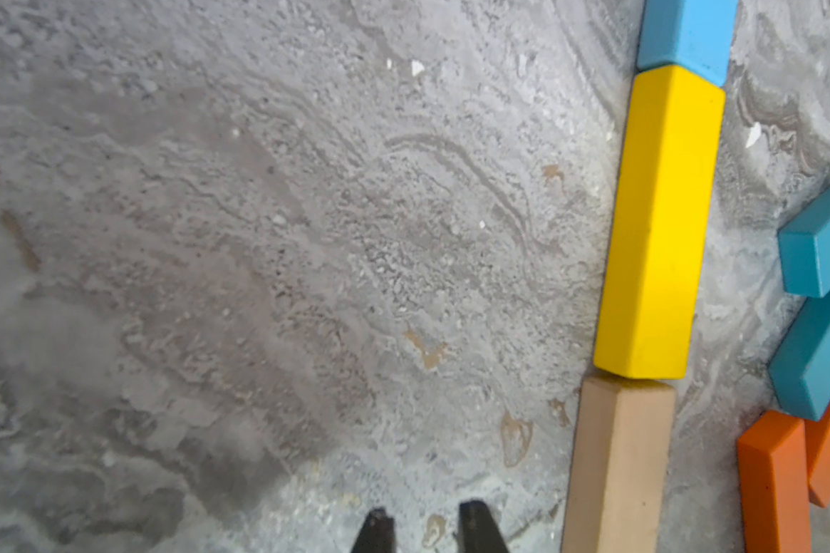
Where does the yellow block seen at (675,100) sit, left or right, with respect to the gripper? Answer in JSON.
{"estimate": "right"}

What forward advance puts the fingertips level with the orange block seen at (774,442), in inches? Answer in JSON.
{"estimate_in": 3.3}

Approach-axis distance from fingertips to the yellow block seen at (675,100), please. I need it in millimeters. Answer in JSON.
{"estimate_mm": 85}

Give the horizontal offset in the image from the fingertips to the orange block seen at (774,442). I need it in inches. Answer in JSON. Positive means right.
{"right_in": 5.7}

